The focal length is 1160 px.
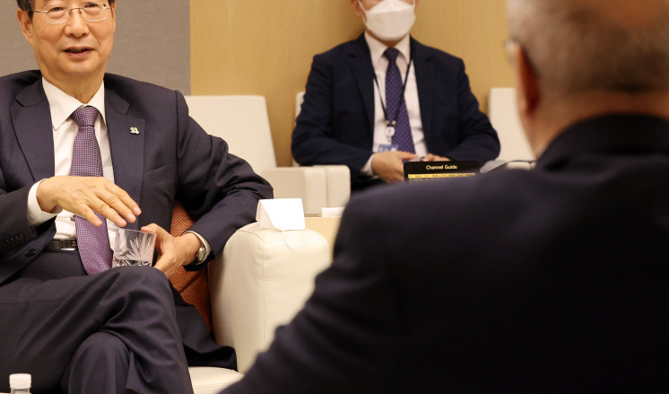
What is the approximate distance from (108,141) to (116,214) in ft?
1.59

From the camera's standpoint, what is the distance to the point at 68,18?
3.01m

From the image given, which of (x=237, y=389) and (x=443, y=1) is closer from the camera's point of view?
(x=237, y=389)

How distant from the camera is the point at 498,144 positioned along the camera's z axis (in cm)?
550

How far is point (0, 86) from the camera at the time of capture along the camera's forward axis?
3.01m

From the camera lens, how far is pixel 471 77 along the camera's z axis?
609 centimetres

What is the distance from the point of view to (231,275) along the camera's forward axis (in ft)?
9.40

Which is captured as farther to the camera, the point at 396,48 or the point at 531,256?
the point at 396,48

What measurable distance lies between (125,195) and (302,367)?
65.8 inches

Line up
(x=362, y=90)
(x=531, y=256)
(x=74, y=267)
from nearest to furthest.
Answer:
(x=531, y=256) < (x=74, y=267) < (x=362, y=90)

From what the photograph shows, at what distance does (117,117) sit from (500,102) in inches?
126

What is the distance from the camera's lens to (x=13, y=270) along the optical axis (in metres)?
2.78

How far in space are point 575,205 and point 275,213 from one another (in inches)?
72.7

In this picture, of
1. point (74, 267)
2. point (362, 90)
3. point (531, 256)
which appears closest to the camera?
point (531, 256)

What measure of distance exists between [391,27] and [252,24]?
76cm

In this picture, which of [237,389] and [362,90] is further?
[362,90]

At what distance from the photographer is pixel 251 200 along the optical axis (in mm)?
3073

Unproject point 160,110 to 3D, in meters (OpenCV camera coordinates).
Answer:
(-0.47, -0.23, 3.11)

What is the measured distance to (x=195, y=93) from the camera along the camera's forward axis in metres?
5.75

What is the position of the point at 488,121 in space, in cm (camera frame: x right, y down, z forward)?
(73, -36, 551)

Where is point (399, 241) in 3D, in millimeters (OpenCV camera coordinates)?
(54, 37, 956)

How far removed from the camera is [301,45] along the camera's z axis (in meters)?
5.90

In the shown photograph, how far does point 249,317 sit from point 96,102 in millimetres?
751
